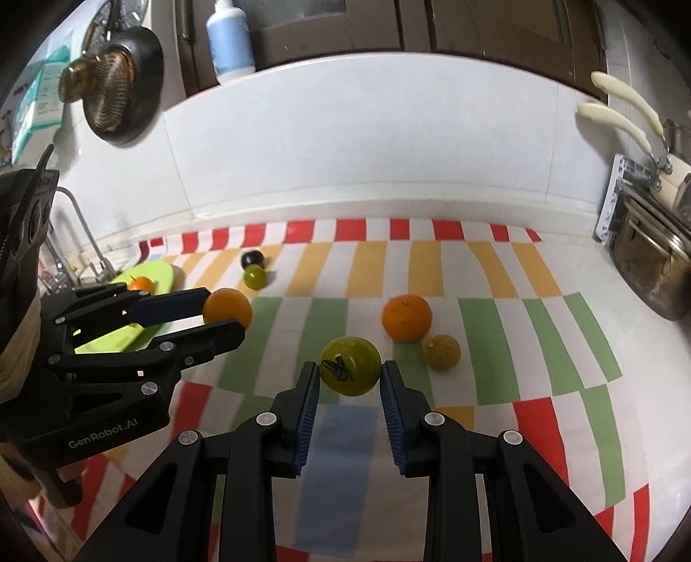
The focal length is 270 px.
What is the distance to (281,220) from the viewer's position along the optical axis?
38.0 cm

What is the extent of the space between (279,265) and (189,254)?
0.650 feet

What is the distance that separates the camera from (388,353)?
214mm

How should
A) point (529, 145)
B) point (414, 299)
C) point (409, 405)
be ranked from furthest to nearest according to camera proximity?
point (529, 145)
point (414, 299)
point (409, 405)

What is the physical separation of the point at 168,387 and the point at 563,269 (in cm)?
40.3

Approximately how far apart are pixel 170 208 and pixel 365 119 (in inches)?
14.54

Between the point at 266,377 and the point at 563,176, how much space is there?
1.585ft

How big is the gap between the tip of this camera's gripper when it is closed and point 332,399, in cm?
7.1

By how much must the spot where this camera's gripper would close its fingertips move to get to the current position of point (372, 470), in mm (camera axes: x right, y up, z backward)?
(13, -74, -15)

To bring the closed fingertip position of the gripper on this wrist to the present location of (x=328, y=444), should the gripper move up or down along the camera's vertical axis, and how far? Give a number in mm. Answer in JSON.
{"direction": "down", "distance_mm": 63}

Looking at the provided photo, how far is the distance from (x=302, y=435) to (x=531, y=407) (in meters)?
0.178

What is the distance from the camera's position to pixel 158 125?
0.913 feet

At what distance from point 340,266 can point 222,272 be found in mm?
164

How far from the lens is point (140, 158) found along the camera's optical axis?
31.5cm

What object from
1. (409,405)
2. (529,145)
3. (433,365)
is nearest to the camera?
(409,405)

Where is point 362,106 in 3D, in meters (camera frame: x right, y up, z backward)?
(0.016, 0.242, -0.273)

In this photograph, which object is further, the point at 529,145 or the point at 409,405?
the point at 529,145

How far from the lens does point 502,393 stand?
0.560 ft

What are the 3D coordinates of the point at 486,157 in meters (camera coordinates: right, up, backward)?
(0.190, 0.194, -0.296)

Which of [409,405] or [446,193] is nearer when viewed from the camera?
[409,405]

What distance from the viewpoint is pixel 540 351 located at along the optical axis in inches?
7.50

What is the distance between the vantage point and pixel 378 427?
6.58 inches

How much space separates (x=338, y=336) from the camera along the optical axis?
233 millimetres

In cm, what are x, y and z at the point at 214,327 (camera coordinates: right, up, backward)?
(-7.1, -1.6, -12.8)

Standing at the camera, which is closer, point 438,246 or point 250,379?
point 250,379

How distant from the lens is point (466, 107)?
0.834 feet

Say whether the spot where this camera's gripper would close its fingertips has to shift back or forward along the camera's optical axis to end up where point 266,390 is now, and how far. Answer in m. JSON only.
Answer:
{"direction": "forward", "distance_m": 0.068}
